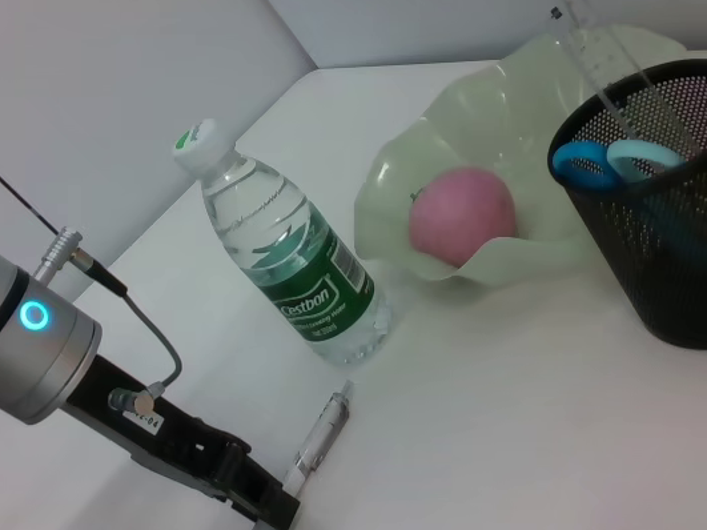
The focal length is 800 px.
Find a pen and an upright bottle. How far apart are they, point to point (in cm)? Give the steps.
Pen: pixel (321, 440), depth ~ 47.1 cm
Upright bottle: pixel (288, 256), depth ~ 47.2 cm
Gap across the image ~ 10.9 cm
Depth gap = 47.2 - 47.1 = 0.1 cm
Distance = sqrt(gap across the image**2 + depth gap**2) = sqrt(10.9**2 + 0.1**2) = 10.9 cm
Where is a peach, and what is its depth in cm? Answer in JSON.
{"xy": [460, 213], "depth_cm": 47.6}
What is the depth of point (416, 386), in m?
0.466
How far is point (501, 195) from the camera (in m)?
0.484
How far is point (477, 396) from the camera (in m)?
0.433
